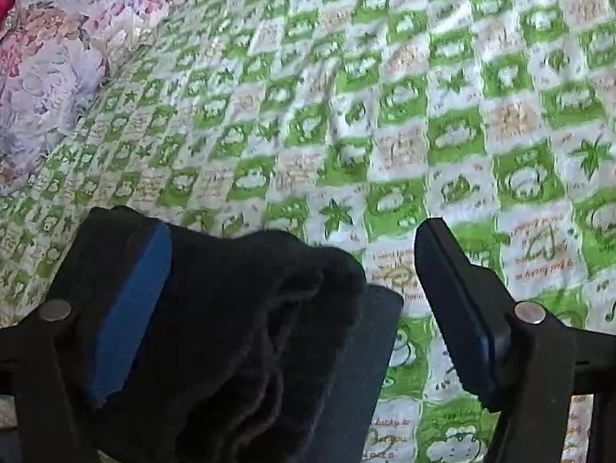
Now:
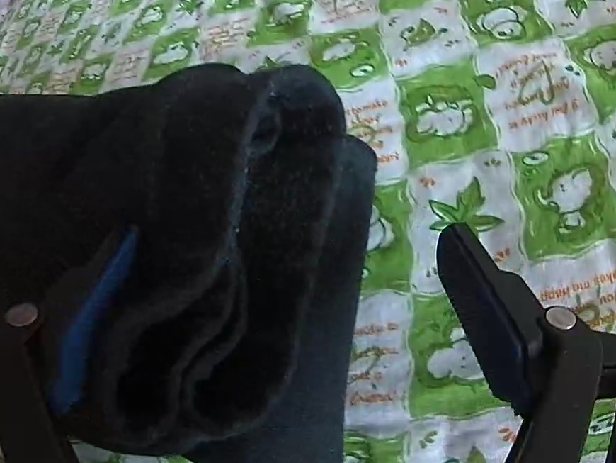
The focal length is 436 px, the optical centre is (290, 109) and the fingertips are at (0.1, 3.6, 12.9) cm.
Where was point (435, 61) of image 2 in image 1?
[465, 218]
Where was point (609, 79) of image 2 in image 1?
[602, 241]
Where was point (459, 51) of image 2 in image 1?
[484, 211]
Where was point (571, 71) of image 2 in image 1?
[571, 235]
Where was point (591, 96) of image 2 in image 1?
[584, 257]
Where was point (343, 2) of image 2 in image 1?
[398, 149]
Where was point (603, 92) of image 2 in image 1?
[594, 253]
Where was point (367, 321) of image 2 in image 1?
[387, 417]
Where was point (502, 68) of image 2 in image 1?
[517, 228]
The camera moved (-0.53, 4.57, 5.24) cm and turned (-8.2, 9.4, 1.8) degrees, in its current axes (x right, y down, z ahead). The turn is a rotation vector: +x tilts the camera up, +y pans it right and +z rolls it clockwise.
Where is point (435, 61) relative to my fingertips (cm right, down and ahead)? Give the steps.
Match in image 1: (465, 218)
Lens distortion: too large to triangulate
Depth by eye ≈ 18.5 cm
Right of the camera ≈ 6.4 cm
Down from the camera ≈ -2.2 cm
From the fingertips = (right, down, depth) − fingertips = (6.4, -2.2, 18.5) − (0.1, 3.6, 12.9) = (6.3, -5.8, 5.6) cm
Would the fingertips close on that exact spot? no
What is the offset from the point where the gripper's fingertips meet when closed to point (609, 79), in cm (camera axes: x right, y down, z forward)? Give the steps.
Match in image 1: (602, 241)
Lens distortion: too large to triangulate
Depth by eye ≈ 14.1 cm
Right of the camera ≈ 12.8 cm
Down from the camera ≈ -1.2 cm
From the fingertips = (right, down, depth) − fingertips = (12.8, -1.2, 14.1) − (0.1, 3.6, 12.9) = (12.7, -4.8, 1.2) cm
Would the fingertips close on that exact spot? no
